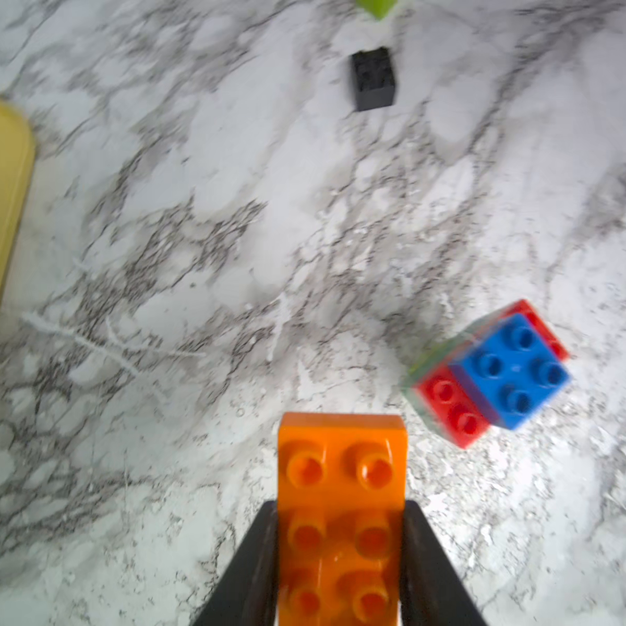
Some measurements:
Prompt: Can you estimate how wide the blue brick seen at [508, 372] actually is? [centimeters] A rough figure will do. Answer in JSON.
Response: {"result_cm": 3}

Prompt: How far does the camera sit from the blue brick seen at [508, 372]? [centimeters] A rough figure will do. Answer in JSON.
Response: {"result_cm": 13}

